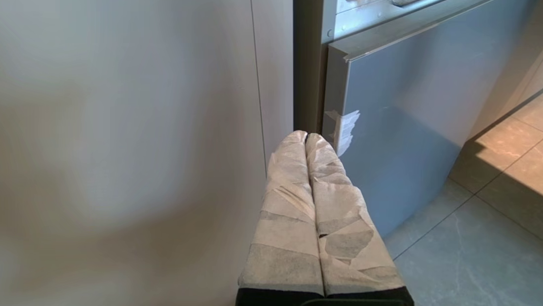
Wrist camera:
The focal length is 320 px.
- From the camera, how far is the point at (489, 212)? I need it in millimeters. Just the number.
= 1132
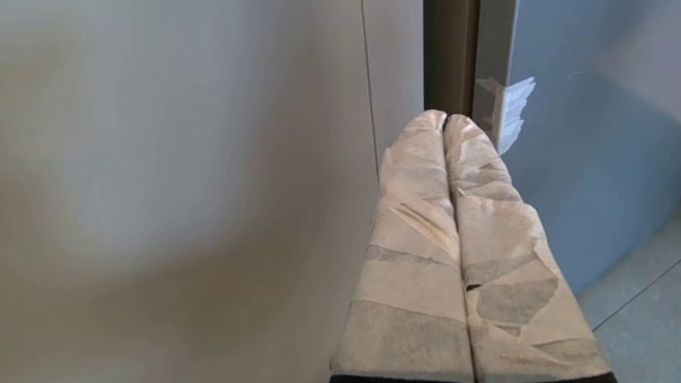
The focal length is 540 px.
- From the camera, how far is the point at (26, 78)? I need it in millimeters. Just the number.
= 338
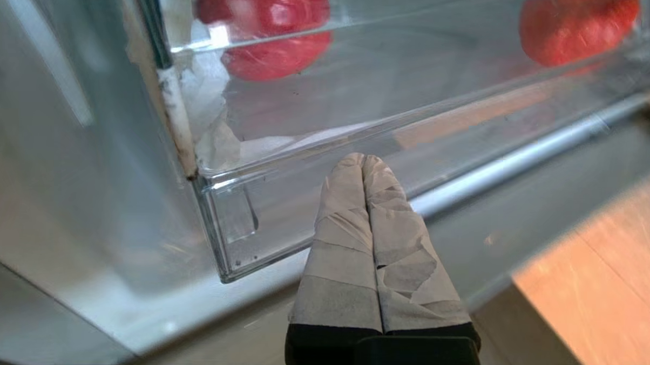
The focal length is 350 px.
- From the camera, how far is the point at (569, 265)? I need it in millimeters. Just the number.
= 1159
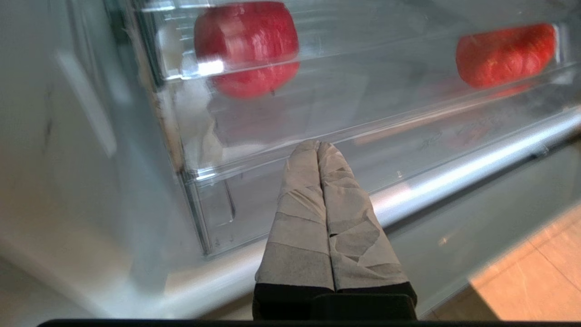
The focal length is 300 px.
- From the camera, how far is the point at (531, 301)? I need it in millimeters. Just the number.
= 1009
